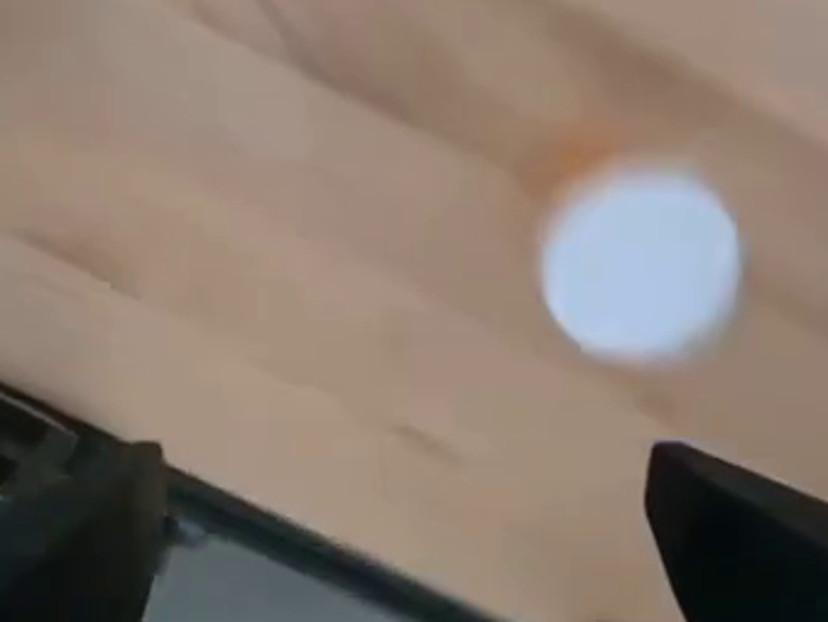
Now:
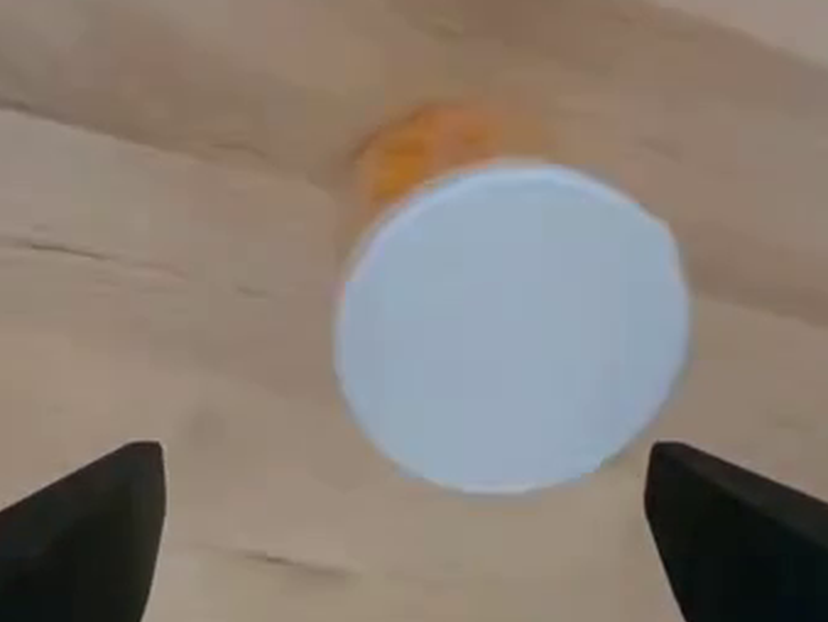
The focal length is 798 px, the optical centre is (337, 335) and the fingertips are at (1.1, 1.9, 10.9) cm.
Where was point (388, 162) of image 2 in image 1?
[562, 163]
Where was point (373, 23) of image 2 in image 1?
[569, 76]
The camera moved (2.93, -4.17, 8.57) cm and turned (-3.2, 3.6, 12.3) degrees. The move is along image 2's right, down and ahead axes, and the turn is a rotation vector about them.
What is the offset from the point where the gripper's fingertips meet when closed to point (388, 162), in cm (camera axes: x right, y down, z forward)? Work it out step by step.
Same point in image 1: (562, 163)
Lens distortion: small
Corrected for the turn = (562, 163) rotated by (3.2, -3.6, -12.3) degrees = (466, 80)
Disparity in y = 80 - 162 = -82 px
Pixels from centre = 80 - 335 = -255 px
Depth = (focal length × move down - pixels from centre × move ahead) / disparity = (798 × (-4.17) - (-255) × 8.57) / (-82) = (-3327.66 - (-2185.35)) / (-82) = -1142.31 / (-82) = 13.9 cm
Right of the camera = (x - centre x) × depth / focal length = (388 - 337) × 13.9 / 798 = 0.9 cm
Down from the camera = (y - centre y) × depth / focal length = (162 - 335) × 13.9 / 798 = -3.0 cm
From the fingertips = (right, down, depth) - fingertips = (0.9, -3.0, 13.9) - (1.1, 1.9, 10.9) = (-0.2, -4.9, 3.0) cm
Between the fingers? no
